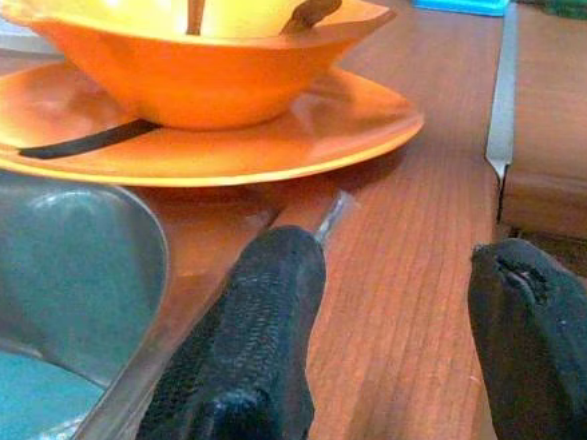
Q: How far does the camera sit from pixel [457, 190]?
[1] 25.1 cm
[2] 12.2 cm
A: 1
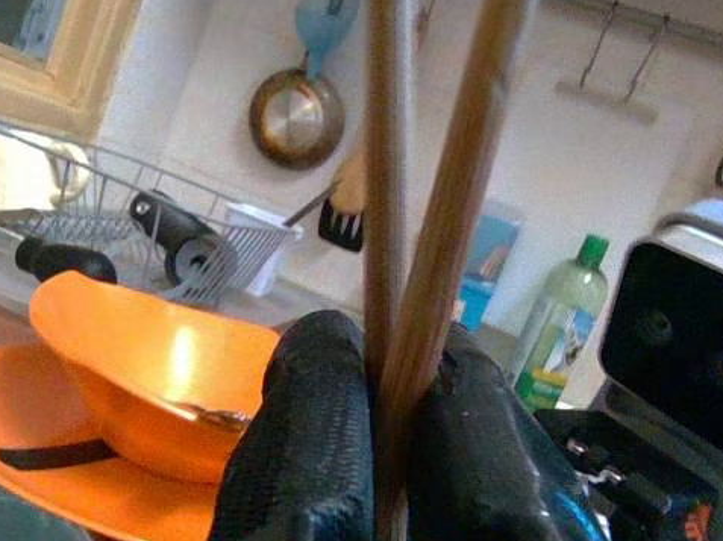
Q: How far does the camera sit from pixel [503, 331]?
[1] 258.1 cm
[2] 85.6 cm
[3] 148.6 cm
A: 2
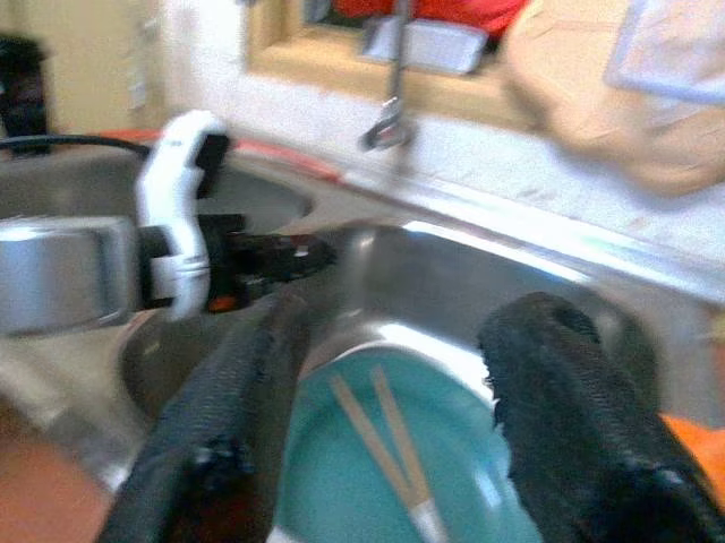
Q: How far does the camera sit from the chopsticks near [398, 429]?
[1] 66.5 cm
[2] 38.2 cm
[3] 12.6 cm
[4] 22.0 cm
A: 2
